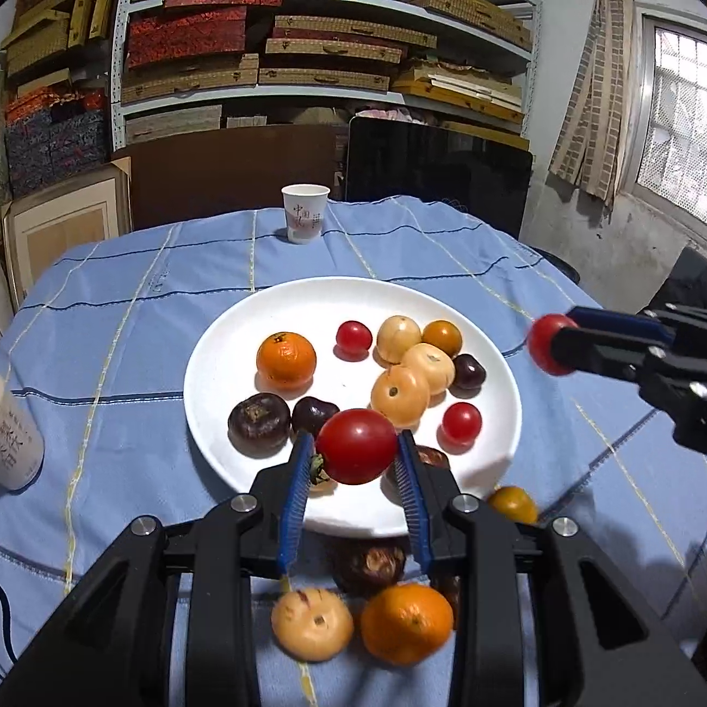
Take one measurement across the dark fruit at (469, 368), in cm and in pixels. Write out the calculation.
Actual size ≈ 2.9 cm
Edges: (469, 390), (470, 354)
Apparent size = √((470 - 469)² + (390 - 354)²) = 36 px
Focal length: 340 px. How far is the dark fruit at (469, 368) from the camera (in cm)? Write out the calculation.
Depth = focal length · actual size / apparent size = 340 · 2.9 / 36 = 27.4 cm
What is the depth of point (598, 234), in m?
1.182
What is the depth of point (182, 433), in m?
0.225
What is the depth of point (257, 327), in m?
0.293
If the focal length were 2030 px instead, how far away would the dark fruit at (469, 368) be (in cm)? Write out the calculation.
Depth = focal length · actual size / apparent size = 2030 · 2.9 / 36 = 163.5 cm
